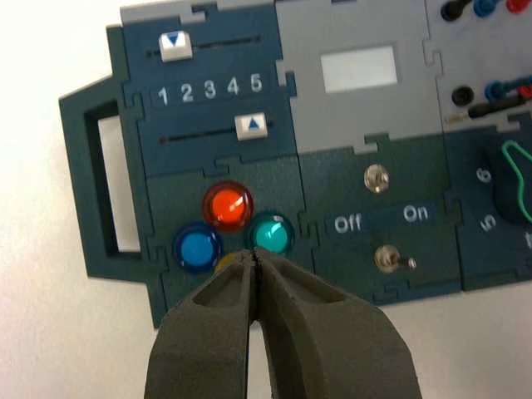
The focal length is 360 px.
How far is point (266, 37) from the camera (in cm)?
23.1
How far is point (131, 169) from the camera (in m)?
0.23
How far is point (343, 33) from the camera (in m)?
0.23
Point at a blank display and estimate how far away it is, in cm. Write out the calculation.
Pixel: (360, 68)
Edges: (323, 74), (394, 64)
Size in the image = √((394 - 323)² + (74 - 64)²) = 72 px
Actual size ≈ 4.9 cm
Distance from the camera = focal length × actual size / size in the image = 360 × 4.9 / 72 = 24.5 cm
